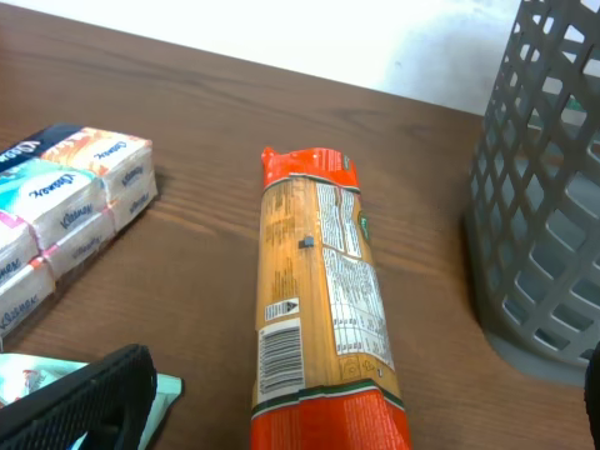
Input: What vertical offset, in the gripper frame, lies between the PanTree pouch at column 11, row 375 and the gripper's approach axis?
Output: down: 6.3 cm
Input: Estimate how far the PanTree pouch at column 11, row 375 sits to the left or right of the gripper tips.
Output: left: 14.5 cm
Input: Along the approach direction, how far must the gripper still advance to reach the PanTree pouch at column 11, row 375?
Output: around 5.7 cm
